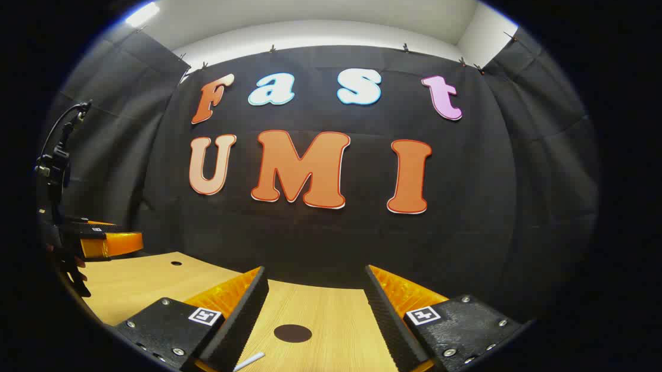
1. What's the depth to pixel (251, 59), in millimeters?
Approx. 761 mm
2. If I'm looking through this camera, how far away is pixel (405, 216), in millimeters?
Approx. 624 mm
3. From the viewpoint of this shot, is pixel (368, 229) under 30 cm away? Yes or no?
No
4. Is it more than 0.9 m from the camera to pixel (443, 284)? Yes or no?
No
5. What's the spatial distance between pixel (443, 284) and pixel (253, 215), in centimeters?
Approx. 84.3 cm
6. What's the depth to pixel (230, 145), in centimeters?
Approx. 73.0 cm
